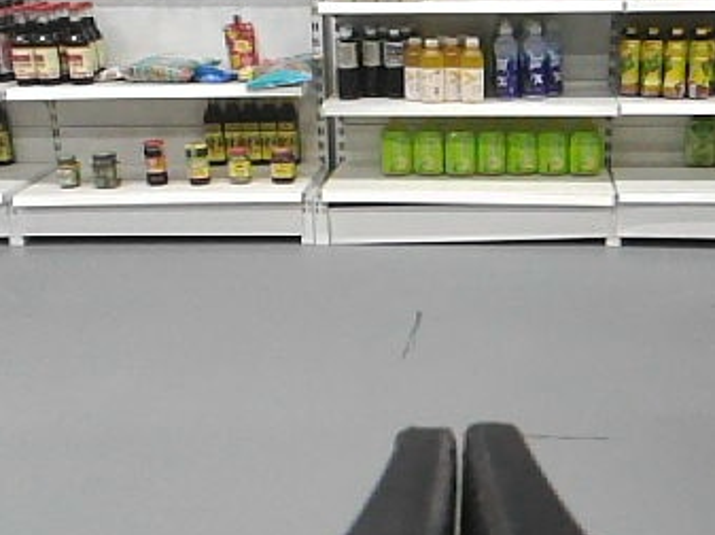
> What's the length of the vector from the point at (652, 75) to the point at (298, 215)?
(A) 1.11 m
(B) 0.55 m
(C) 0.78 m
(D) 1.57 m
A
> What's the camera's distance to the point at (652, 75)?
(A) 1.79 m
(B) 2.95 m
B
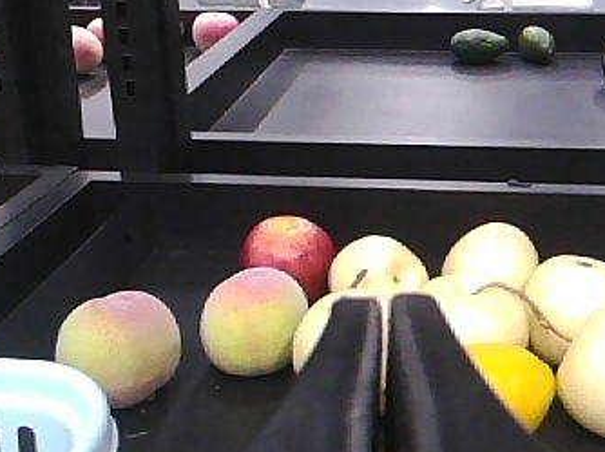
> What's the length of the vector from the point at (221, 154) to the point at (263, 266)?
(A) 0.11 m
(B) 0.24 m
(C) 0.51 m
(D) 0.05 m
B
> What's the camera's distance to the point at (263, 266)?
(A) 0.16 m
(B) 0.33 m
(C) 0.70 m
C
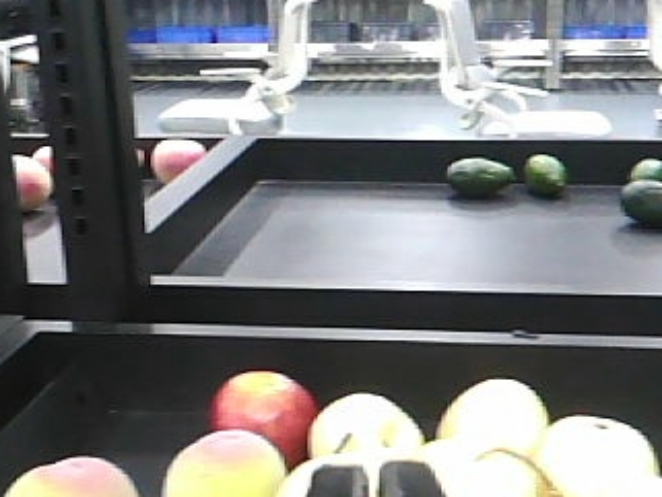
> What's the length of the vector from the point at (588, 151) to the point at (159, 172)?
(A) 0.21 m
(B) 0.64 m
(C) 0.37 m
B
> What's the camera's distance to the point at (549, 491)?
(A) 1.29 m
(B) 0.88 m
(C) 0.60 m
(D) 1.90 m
C
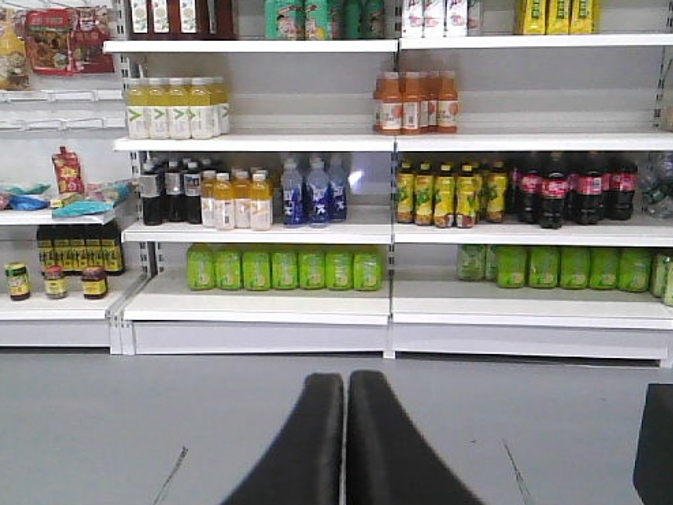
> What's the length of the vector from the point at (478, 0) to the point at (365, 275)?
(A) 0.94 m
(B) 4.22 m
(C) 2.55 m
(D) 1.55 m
A
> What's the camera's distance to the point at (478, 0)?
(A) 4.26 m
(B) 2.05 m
B
